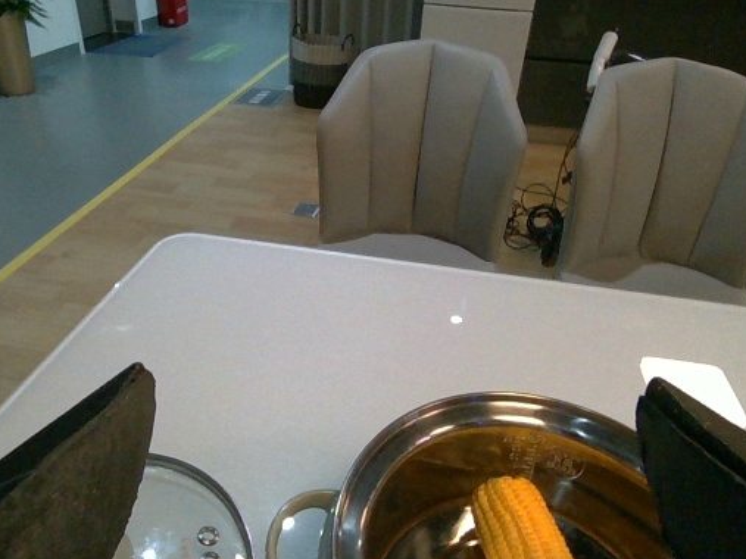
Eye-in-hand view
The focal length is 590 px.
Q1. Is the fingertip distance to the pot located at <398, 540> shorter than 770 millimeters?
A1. yes

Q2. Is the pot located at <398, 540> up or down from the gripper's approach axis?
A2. down

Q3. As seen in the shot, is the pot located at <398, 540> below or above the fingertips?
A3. below

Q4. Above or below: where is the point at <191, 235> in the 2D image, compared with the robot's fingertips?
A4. above

